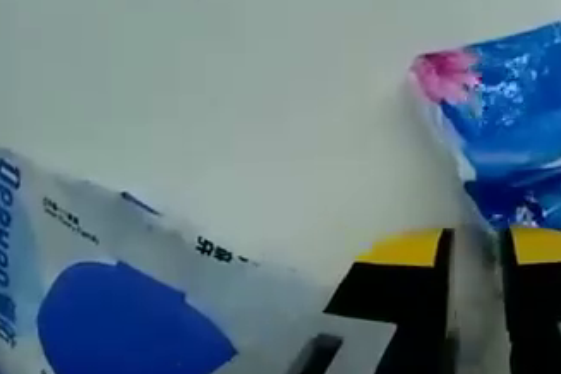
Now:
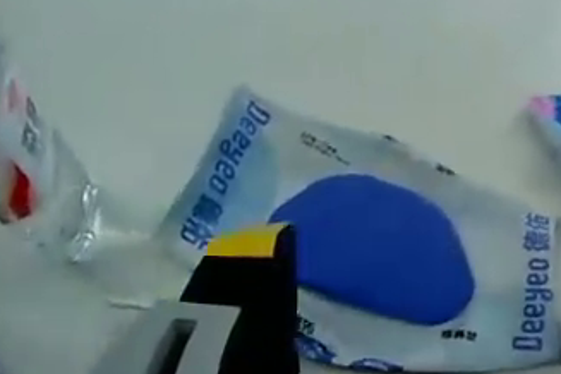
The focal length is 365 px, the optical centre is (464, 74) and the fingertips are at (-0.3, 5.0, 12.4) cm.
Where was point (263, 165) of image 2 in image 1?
[25, 247]
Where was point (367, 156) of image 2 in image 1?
[113, 228]
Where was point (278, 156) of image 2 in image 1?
[34, 234]
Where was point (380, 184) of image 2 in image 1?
[128, 272]
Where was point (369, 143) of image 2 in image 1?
[112, 207]
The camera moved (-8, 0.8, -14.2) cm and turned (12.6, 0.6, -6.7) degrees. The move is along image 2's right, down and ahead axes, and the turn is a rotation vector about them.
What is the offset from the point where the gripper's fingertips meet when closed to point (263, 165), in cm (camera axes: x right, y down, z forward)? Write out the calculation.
Match in image 1: (25, 247)
Lens distortion: too large to triangulate
Estimated depth ≈ 17.1 cm
Right of the camera ≈ -10.8 cm
Down from the camera ≈ 4.9 cm
From the fingertips = (right, down, depth) - fingertips = (-10.8, 4.9, 17.1) - (-0.3, 5.0, 12.4) = (-10.5, -0.1, 4.7) cm
Between the fingers? no
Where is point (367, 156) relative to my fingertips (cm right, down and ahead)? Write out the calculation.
Match in image 1: (113, 228)
Lens distortion: too large to triangulate
Estimated depth ≈ 20.3 cm
Right of the camera ≈ -5.6 cm
Down from the camera ≈ 4.8 cm
From the fingertips = (right, down, depth) - fingertips = (-5.6, 4.8, 20.3) - (-0.3, 5.0, 12.4) = (-5.3, -0.2, 7.9) cm
Between the fingers? no
